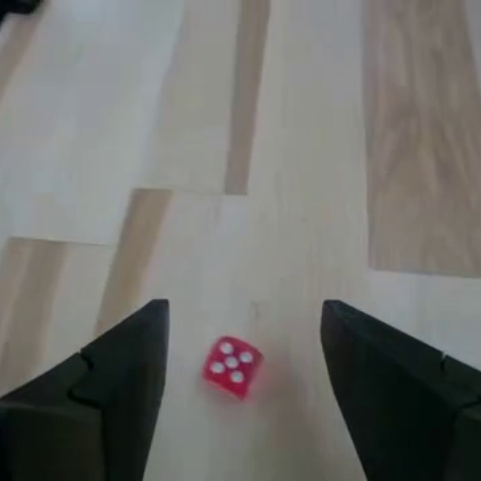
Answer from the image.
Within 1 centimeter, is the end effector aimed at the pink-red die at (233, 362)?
no
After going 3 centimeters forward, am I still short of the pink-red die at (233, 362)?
no
